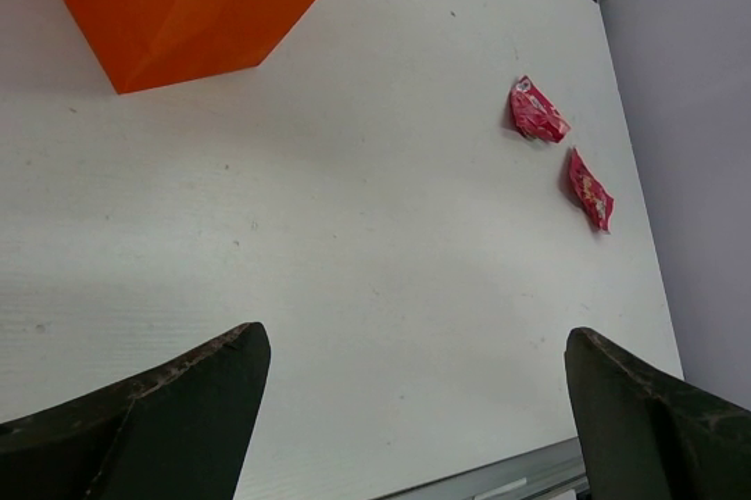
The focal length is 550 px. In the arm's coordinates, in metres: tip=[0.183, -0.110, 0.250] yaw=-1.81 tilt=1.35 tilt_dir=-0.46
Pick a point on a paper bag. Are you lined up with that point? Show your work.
Paper bag: at (181, 0)
Going straight down, the gripper lands at: (140, 414)
Error right in the image ≈ -0.049 m (measured parallel to the ground, though from here the point appears right of the landing spot)
Error up in the image ≈ 0.193 m
Image right, in the arm's axes = (cos(yaw), sin(yaw)) = (cos(-1.81), sin(-1.81)) = (-0.237, -0.972)
Image up, in the arm's axes = (-sin(yaw), cos(yaw)) = (0.972, -0.237)
Move = error right × image right + error up × image up = -0.049 × (-0.237, -0.972) + 0.193 × (0.972, -0.237) = (0.199, 0.002) m
Goal = tip + move = (0.183, -0.110) + (0.199, 0.002) = (0.382, -0.108) m
Length of the move = √(0.199² + 0.002²) = 0.199 m
Lined up (within 0.02 m)? 0.199 ≥ 0.02, so no
